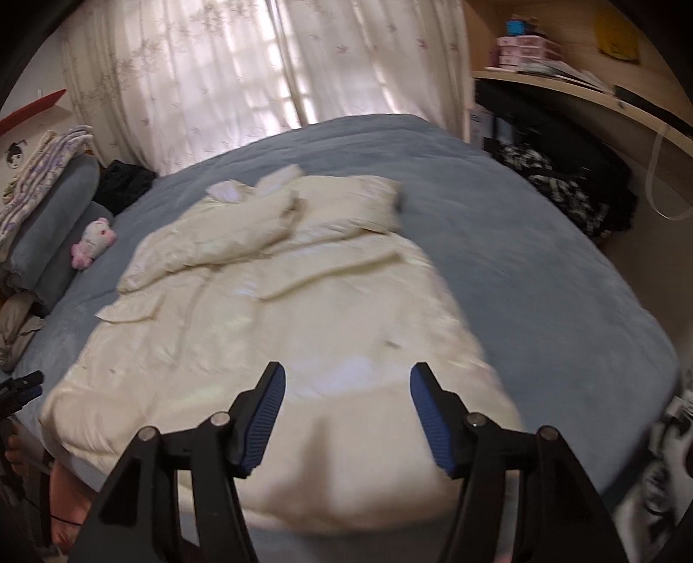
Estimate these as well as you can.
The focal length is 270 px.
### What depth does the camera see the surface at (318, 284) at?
about 0.30 m

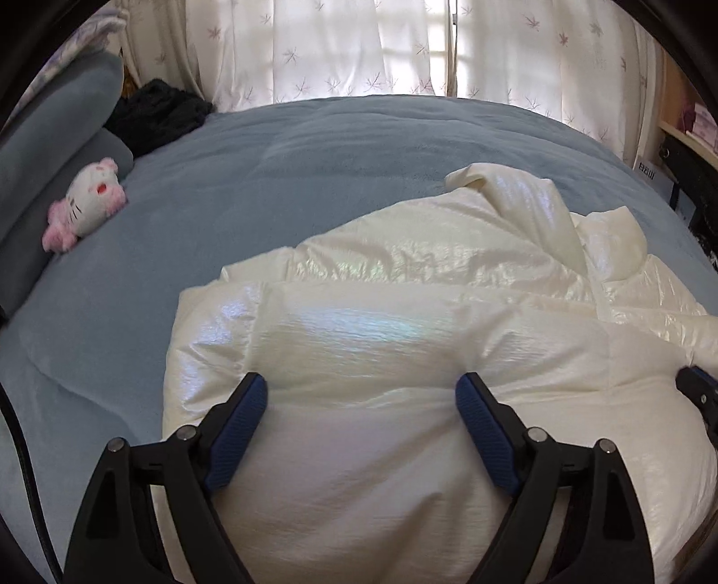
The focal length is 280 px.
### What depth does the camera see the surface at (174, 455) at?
about 0.06 m

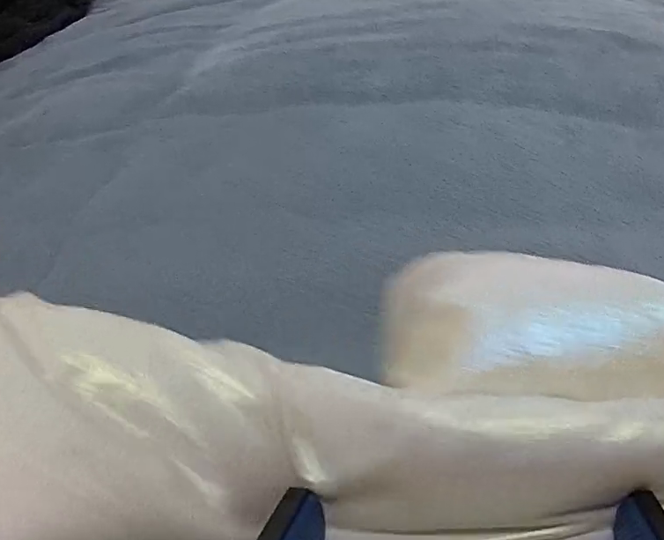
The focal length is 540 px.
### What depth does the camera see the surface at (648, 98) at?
about 0.30 m

